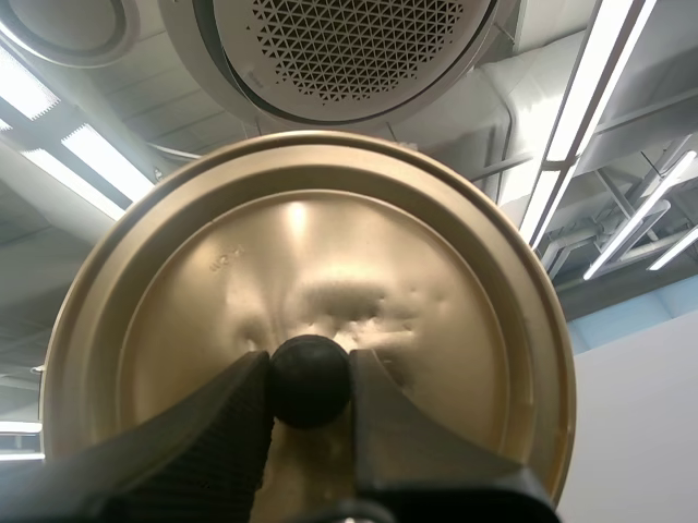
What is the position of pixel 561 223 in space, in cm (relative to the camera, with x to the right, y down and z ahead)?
(137.1, -24.3, 283.2)

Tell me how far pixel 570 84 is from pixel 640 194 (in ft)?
5.320

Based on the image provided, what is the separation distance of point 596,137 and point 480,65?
63.1cm

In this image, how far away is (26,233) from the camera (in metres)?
1.820

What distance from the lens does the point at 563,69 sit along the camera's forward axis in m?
1.679

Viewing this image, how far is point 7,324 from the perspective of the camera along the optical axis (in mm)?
2148

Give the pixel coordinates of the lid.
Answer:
(305, 251)

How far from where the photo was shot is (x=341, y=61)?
3.258 feet

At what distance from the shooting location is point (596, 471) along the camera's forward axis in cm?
51.5

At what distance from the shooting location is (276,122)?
1.101m

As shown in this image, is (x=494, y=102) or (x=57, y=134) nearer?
(x=57, y=134)

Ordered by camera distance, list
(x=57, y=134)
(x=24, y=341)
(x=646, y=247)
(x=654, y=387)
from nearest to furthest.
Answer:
(x=654, y=387) → (x=57, y=134) → (x=24, y=341) → (x=646, y=247)

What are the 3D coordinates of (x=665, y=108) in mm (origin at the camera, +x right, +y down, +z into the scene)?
(1310, -645, 1779)

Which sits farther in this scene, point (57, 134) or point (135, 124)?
point (135, 124)

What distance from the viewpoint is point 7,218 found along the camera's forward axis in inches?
68.63

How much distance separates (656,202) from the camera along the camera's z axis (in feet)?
8.548

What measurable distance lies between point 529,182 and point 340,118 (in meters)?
1.209

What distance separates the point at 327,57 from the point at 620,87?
4.182ft
